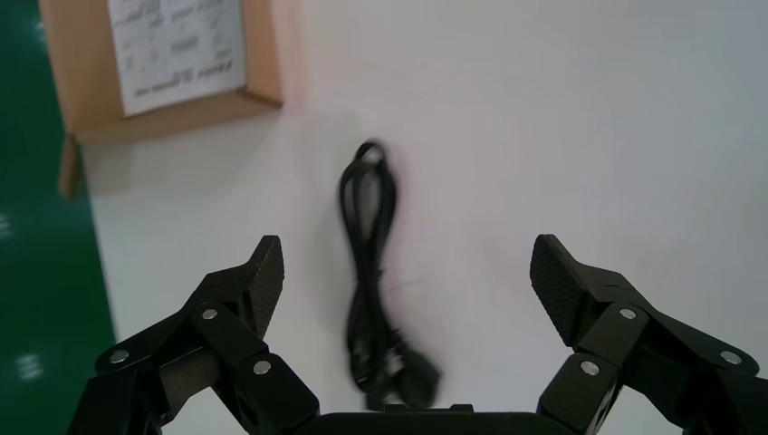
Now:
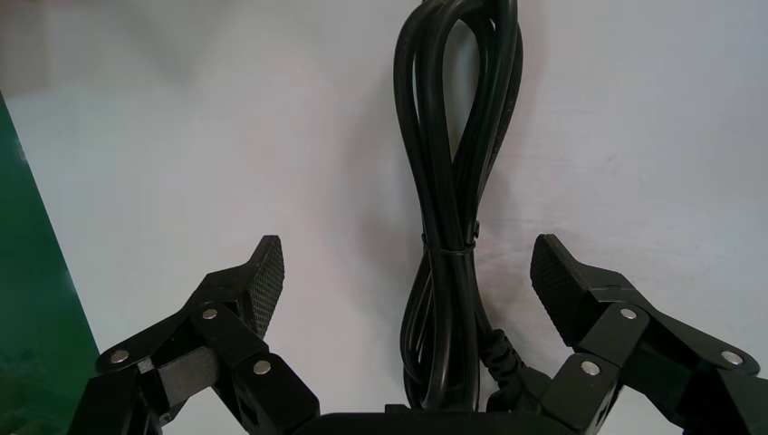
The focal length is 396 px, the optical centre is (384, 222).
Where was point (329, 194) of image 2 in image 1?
[314, 264]
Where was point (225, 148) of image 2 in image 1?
[254, 238]
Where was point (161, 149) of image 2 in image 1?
[213, 238]
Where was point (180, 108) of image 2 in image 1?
[230, 215]
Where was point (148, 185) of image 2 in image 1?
[200, 259]
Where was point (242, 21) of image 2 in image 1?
[272, 173]
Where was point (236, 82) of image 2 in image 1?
[265, 203]
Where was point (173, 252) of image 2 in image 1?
hidden
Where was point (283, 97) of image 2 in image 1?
[291, 212]
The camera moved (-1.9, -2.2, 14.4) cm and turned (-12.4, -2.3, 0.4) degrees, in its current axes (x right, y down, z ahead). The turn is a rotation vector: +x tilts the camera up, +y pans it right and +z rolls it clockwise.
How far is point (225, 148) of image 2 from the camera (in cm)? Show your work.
Same point in image 1: (254, 238)
Lens distortion: small
With the camera's turn undone = (254, 238) rotated by (12.4, 2.3, -0.4) degrees = (270, 153)
Shift in x = 270 - 225 = 45 px
Pixels from centre = 270 - 384 = -114 px
Depth = (focal length * move right - pixels from centre * move ahead) / shift = (396 * (-1.9) - (-114) * 14.4) / 45 = (-752.4 - (-1641.6)) / 45 = 889.2 / 45 = 19.8 cm
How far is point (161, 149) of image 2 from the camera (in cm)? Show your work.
Same point in image 1: (213, 238)
Lens distortion: small
With the camera's turn undone = (213, 238) rotated by (12.4, 2.3, -0.4) degrees = (229, 153)
Shift in x = 229 - 161 = 68 px
Pixels from centre = 229 - 384 = -155 px
Depth = (focal length * move right - pixels from centre * move ahead) / shift = (396 * (-1.9) - (-155) * 14.4) / 68 = (-752.4 - (-2232)) / 68 = 1479.6 / 68 = 21.8 cm
